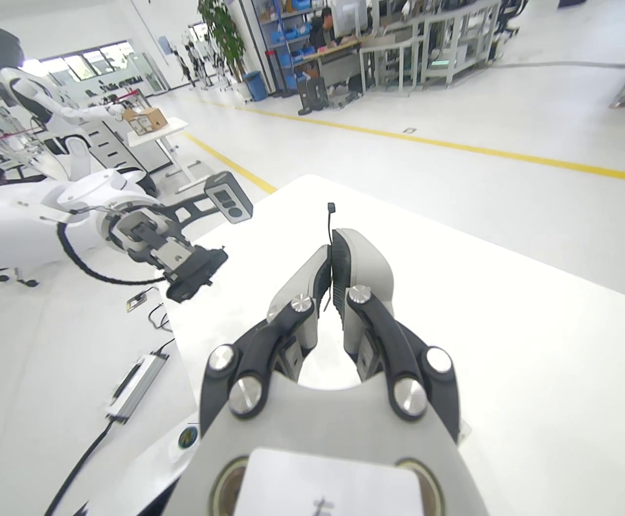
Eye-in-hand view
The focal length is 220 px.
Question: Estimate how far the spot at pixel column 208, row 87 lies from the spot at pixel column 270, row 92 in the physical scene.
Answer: 82.9 inches

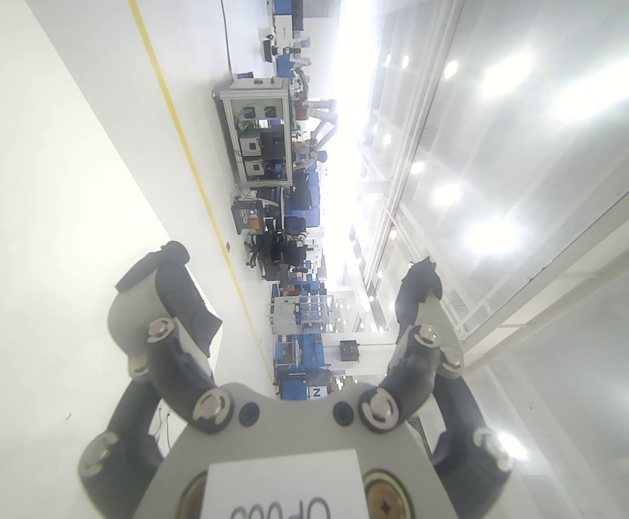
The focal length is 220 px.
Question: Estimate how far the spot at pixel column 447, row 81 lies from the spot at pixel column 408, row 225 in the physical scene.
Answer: 128.9 inches

